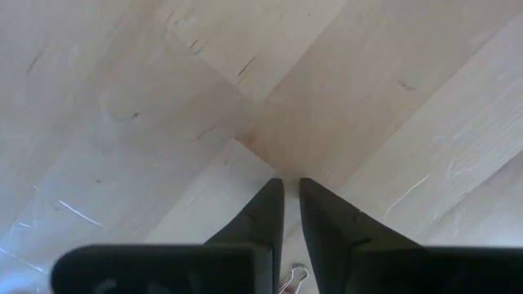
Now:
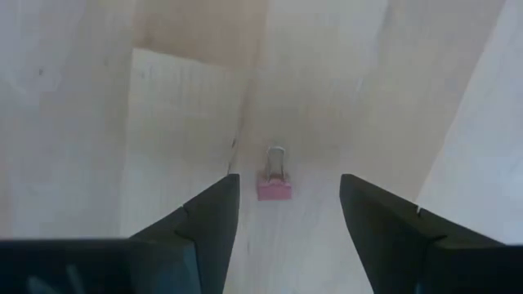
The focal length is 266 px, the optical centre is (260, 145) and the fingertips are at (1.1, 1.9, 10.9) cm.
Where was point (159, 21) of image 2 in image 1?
[269, 129]
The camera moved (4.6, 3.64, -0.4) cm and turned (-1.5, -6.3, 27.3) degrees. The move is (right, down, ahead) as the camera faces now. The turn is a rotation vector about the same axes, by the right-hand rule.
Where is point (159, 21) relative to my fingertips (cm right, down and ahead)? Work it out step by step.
Same point in image 1: (269, 129)
Lens distortion: small
Corrected for the turn = (269, 129) rotated by (1.5, 6.3, -27.3) degrees = (287, 113)
Disparity in x = 287 − 159 = 128 px
Pixels from centre = 287 − 260 = 27 px
Depth = (focal length × move right − pixels from centre × move ahead) / disparity = (266 × 4.6 − 27 × (-0.4)) / 128 = (1223.6 − (-10.8)) / 128 = 1234.4 / 128 = 9.6 cm
Right of the camera = (x − centre x) × depth / focal length = (159 − 260) × 9.6 / 266 = -3.6 cm
Down from the camera = (y − centre y) × depth / focal length = (21 − 145) × 9.6 / 266 = -4.5 cm
Offset = (right, down, depth) − fingertips = (-3.6, -4.5, 9.6) − (1.1, 1.9, 10.9) = (-4.7, -6.4, -1.3) cm
Would closing now pinch that exact spot? no
